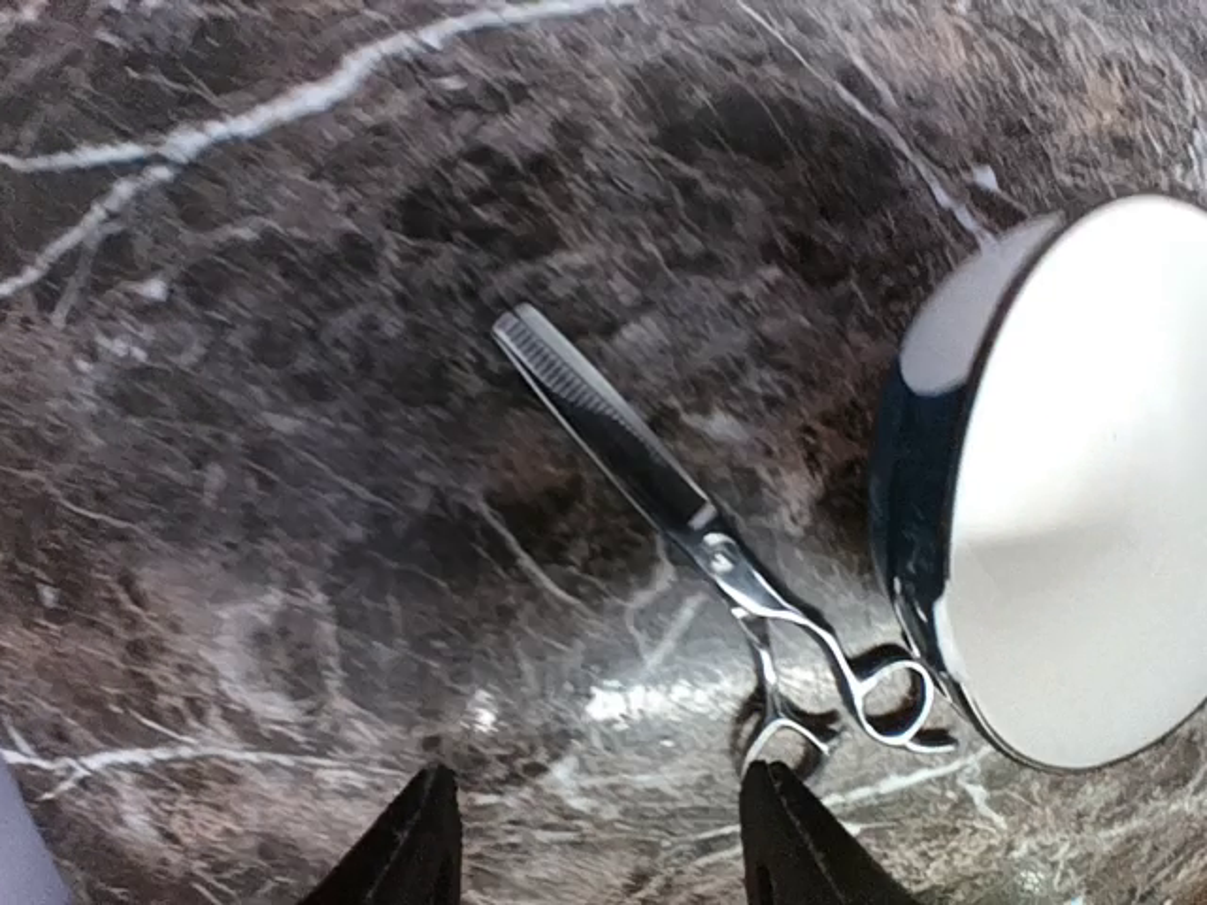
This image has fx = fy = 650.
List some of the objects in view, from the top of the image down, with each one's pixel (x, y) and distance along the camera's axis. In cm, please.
- silver thinning scissors: [583, 402], 15.1 cm
- white round object: [1070, 617], 9.4 cm

